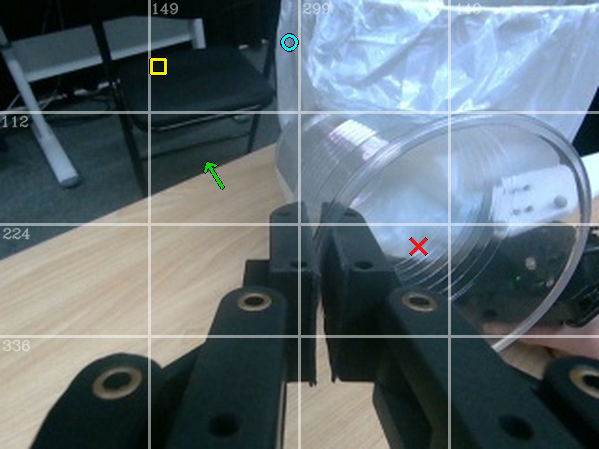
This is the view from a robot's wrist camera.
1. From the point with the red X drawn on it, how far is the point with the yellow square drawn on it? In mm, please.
About 1183 millimetres.
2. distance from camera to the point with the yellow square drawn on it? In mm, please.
The point with the yellow square drawn on it sits about 1168 millimetres away.
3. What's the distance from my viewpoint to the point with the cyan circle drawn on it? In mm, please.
About 296 millimetres.
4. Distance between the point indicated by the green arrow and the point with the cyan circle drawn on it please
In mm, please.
It comes to 1305 millimetres.
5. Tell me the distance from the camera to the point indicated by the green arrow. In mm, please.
It's about 1549 millimetres away.
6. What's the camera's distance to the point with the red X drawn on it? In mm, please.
I'd say 191 millimetres.
